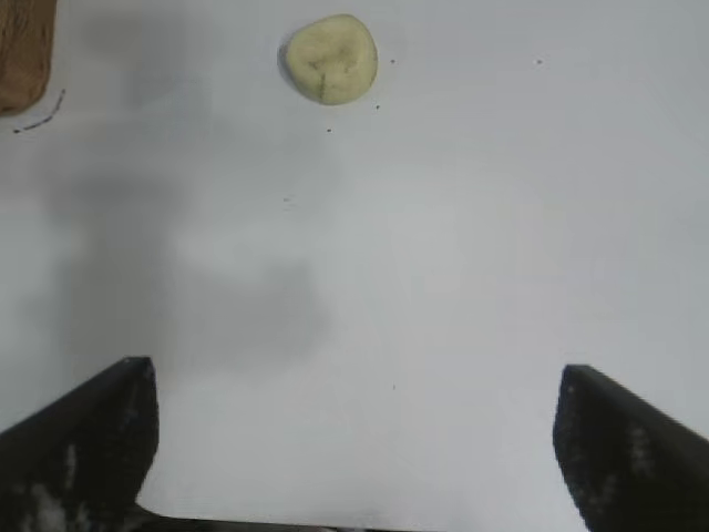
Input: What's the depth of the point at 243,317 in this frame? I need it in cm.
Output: 34.6 centimeters
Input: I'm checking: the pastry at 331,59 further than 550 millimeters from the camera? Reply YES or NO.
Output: NO
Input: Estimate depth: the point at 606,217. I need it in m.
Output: 0.343 meters
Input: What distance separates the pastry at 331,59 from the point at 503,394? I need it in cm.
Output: 21.9 centimeters
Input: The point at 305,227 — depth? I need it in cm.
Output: 35.0 centimeters
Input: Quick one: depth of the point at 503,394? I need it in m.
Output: 0.336 meters
